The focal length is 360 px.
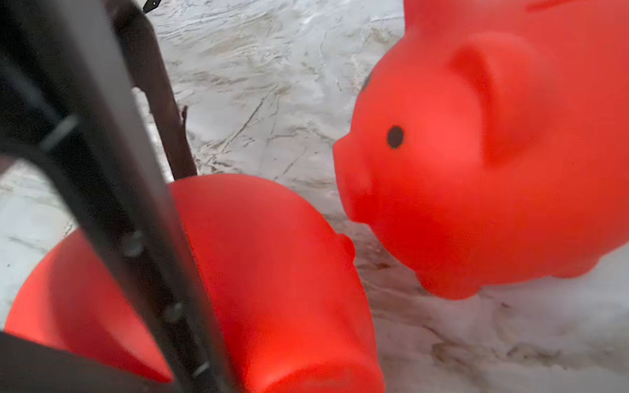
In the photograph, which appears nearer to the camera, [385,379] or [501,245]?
[501,245]

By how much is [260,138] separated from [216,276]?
208 millimetres

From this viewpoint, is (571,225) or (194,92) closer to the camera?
(571,225)

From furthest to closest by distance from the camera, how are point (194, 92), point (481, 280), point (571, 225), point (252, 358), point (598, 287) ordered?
1. point (194, 92)
2. point (598, 287)
3. point (481, 280)
4. point (571, 225)
5. point (252, 358)

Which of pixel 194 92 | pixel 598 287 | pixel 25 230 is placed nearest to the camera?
pixel 598 287

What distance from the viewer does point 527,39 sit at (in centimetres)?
12.6

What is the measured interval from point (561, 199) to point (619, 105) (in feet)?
0.087

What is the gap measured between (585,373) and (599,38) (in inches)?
4.41

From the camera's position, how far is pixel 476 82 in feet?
0.387

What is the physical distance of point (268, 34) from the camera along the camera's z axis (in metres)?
0.403

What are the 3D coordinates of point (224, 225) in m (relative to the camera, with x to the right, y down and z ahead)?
(-0.025, 0.007, 0.096)

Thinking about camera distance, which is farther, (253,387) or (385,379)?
(385,379)

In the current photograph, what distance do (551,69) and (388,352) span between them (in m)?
0.111

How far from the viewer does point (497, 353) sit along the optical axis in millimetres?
164

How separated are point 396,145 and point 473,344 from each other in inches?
3.58

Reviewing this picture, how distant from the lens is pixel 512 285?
7.31 inches

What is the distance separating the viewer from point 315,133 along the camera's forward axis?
27.7cm

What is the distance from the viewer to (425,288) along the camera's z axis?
18.6 cm

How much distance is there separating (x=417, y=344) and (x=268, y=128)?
0.601ft

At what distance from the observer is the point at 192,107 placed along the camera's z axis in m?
0.323

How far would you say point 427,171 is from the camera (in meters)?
0.129

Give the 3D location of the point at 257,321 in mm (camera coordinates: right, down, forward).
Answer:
(-13, 27, 78)

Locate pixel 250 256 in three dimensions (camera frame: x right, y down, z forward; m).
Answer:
(-0.017, 0.014, 0.090)
